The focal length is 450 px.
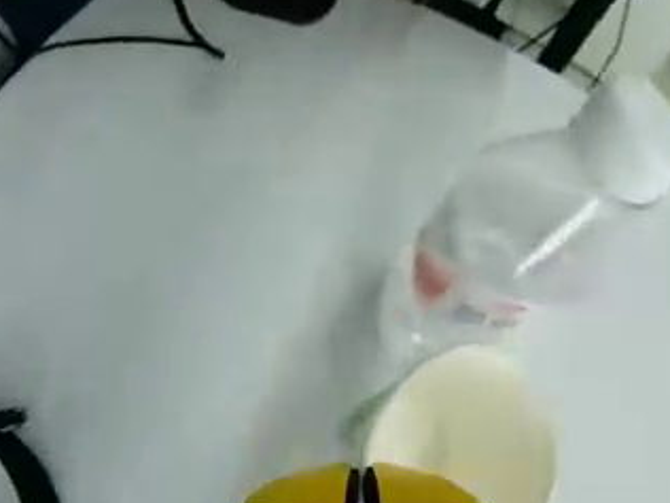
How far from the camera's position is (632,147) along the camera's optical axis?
8.6 cm

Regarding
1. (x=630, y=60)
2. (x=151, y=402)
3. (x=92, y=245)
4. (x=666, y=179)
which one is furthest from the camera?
(x=630, y=60)

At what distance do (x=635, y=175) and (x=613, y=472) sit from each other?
23.4cm

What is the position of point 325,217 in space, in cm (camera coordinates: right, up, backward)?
(-0.5, 2.0, -25.7)

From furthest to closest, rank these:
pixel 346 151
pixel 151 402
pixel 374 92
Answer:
1. pixel 374 92
2. pixel 346 151
3. pixel 151 402

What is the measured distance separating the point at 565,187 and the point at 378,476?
0.09m

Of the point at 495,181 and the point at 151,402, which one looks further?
the point at 151,402

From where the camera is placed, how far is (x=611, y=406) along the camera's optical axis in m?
0.24

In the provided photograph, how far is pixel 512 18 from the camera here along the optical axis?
1.53 meters

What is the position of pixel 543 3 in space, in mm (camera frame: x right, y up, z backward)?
(928, 1128, -1638)

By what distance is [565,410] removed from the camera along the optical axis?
0.23 meters

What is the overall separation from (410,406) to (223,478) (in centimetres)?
12.1

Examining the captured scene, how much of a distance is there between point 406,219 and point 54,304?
20.9 cm

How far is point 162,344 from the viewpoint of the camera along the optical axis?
212 millimetres

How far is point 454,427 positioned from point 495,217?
64 millimetres

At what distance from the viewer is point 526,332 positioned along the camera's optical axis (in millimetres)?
251

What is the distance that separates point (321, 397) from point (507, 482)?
4.65 inches

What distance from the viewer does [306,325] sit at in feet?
0.76

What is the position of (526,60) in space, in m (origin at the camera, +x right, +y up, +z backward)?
(0.177, 0.179, -0.363)

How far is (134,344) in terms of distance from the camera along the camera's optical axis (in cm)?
20.9

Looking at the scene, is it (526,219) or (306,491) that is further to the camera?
(526,219)

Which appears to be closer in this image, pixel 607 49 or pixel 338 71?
pixel 338 71

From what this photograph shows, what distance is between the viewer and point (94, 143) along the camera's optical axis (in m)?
0.25
